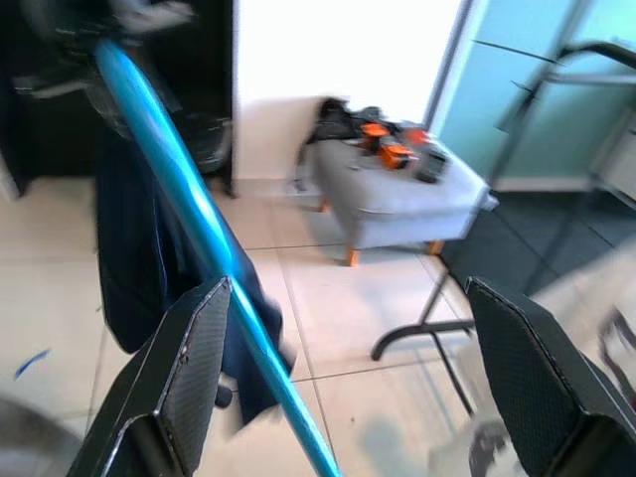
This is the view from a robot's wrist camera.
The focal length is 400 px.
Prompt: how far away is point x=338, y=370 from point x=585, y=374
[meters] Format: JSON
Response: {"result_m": 1.113}

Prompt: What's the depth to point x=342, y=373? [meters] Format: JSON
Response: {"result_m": 1.119}

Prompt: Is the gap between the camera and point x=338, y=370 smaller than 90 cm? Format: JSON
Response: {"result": false}

